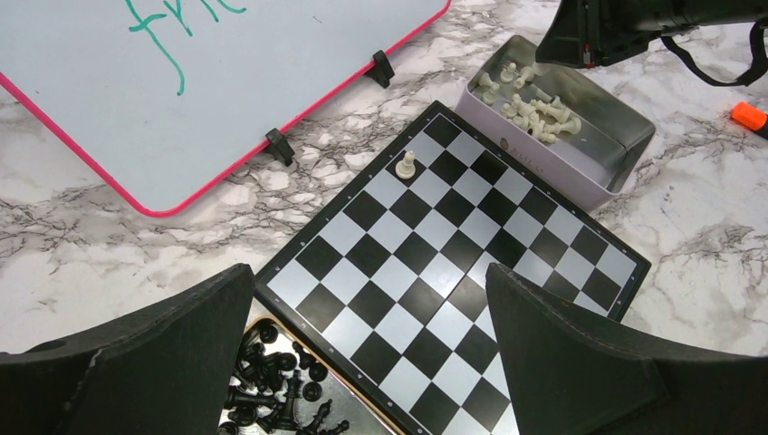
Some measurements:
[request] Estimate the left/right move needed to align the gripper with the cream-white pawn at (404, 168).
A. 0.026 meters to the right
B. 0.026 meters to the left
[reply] A.
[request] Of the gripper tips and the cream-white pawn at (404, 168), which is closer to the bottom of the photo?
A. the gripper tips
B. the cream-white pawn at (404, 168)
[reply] A.
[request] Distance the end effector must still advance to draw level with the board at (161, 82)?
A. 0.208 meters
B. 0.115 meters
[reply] A.
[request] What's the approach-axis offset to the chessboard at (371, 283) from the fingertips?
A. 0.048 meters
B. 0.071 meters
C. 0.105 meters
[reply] C.
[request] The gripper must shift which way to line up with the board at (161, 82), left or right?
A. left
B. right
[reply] A.
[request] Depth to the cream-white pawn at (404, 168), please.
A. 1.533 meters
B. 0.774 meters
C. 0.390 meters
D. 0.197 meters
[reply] C.
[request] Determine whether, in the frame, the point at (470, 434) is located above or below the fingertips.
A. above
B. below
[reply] B.
